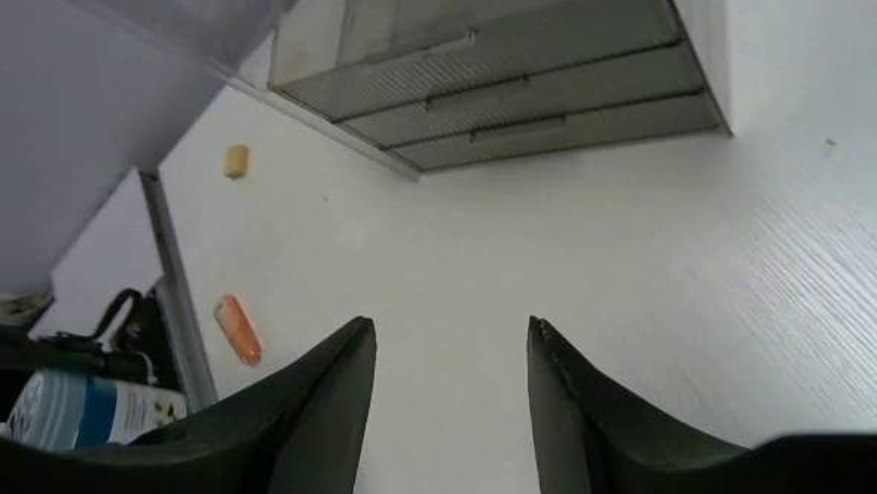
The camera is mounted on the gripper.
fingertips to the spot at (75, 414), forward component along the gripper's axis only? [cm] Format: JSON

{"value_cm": 3.9}

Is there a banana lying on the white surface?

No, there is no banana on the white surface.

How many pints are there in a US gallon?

Eight pints

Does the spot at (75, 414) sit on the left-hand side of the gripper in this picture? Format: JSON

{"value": true}

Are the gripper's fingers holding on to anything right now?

No, the gripper's fingers are open and not holding anything.

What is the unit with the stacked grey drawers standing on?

It is standing on the white tabletop.

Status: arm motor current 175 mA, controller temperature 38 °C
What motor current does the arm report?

The arm reports a motor current of 175 mA.

